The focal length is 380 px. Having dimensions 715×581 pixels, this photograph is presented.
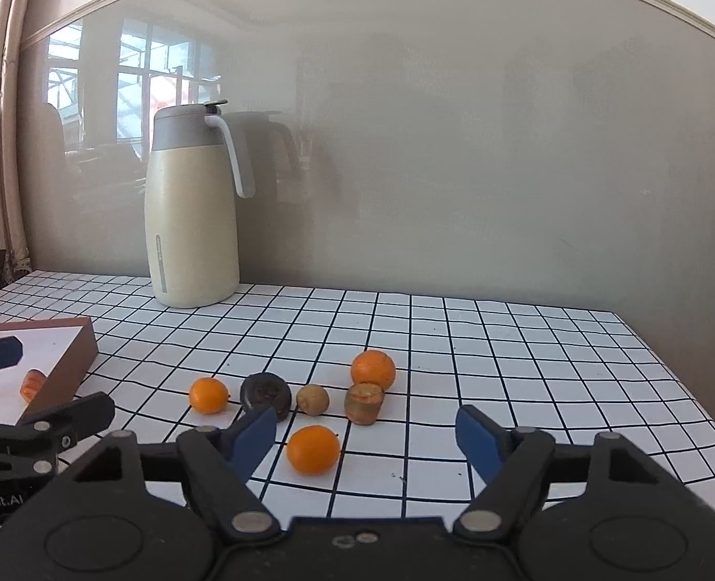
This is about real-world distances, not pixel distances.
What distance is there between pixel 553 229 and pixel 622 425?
33.0 cm

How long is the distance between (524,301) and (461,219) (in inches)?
6.43

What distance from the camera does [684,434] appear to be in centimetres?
25.7

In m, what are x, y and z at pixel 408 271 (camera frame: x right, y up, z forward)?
(0.076, 0.029, 0.582)

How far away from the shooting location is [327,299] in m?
0.544

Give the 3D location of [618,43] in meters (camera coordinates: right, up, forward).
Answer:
(0.398, 0.394, 0.408)

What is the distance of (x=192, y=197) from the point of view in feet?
1.489

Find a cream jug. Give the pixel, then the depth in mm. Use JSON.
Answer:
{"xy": [192, 216], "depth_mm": 460}

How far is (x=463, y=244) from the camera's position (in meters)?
0.557

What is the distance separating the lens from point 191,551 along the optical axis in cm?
4.4

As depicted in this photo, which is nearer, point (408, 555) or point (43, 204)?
point (408, 555)

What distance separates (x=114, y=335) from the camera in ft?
1.384

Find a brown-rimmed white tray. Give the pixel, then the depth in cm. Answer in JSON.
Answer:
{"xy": [72, 351], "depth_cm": 31.1}

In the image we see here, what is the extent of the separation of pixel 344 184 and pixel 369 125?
0.094 meters

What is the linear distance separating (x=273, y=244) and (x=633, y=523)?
59.1 cm

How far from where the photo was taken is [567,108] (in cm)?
46.5

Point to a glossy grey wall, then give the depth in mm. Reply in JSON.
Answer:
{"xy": [482, 148], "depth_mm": 508}

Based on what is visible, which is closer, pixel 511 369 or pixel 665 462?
pixel 665 462

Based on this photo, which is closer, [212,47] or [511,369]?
[511,369]

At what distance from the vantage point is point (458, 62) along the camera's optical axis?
470 mm
